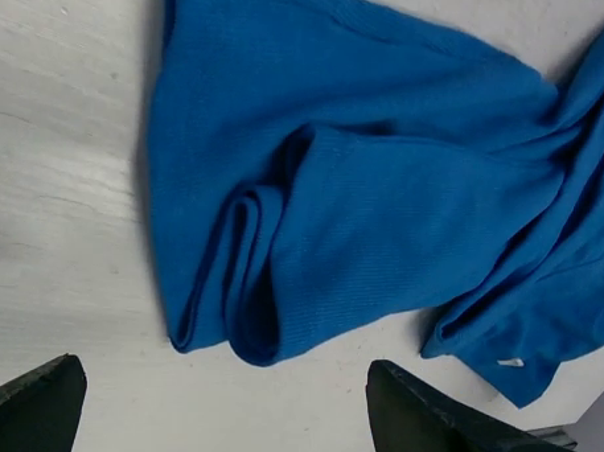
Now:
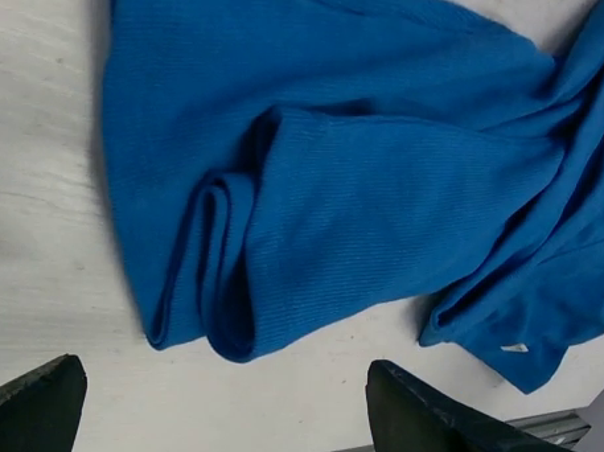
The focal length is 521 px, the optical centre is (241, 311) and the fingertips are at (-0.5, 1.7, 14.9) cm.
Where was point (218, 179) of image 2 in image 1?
[250, 190]
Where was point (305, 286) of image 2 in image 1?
[327, 294]
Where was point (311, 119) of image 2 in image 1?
[340, 138]
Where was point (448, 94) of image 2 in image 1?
[461, 118]
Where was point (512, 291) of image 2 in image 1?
[511, 307]
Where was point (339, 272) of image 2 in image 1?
[357, 283]
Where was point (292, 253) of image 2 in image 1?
[314, 263]
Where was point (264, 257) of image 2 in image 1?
[289, 266]
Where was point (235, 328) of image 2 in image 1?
[258, 334]
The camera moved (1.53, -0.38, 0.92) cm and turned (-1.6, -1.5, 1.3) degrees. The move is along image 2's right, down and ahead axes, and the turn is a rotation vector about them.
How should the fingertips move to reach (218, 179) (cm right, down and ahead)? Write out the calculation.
Match in image 1: (250, 190)
Lens distortion: small
Without the rotation = (250, 190) rotated by (1.6, 1.5, -1.3) degrees = (261, 174)
Parallax in x = 261 − 218 = 43 px
Pixels from centre = 261 − 241 = 20 px
Depth = (focal length × move right − pixels from centre × move ahead) / parallax = (521 × 1.53 − 20 × 0.92) / 43 = (797.13 − 18.4) / 43 = 778.73 / 43 = 18.1 cm
Right of the camera = (x − centre x) × depth / focal length = (218 − 241) × 18.1 / 521 = -0.8 cm
Down from the camera = (y − centre y) × depth / focal length = (179 − 311) × 18.1 / 521 = -4.6 cm
From the fingertips = (right, down, depth) − fingertips = (-0.8, -4.6, 18.1) − (-0.5, 1.7, 14.9) = (-0.3, -6.3, 3.2) cm
If I closed now, would that point be between the fingertips? no
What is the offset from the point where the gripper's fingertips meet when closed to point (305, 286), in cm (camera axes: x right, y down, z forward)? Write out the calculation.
Match in image 1: (327, 294)
Lens distortion: small
Without the rotation = (327, 294) rotated by (1.6, 1.5, -1.3) degrees = (341, 277)
Parallax in x = 341 − 305 = 36 px
Pixels from centre = 341 − 241 = 100 px
Depth = (focal length × move right − pixels from centre × move ahead) / parallax = (521 × 1.53 − 100 × 0.92) / 36 = (797.13 − 92) / 36 = 705.13 / 36 = 19.6 cm
Right of the camera = (x − centre x) × depth / focal length = (305 − 241) × 19.6 / 521 = 2.4 cm
Down from the camera = (y − centre y) × depth / focal length = (286 − 311) × 19.6 / 521 = -0.9 cm
From the fingertips = (right, down, depth) − fingertips = (2.4, -0.9, 19.6) − (-0.5, 1.7, 14.9) = (2.9, -2.6, 4.7) cm
If I closed now, would that point be between the fingertips? no
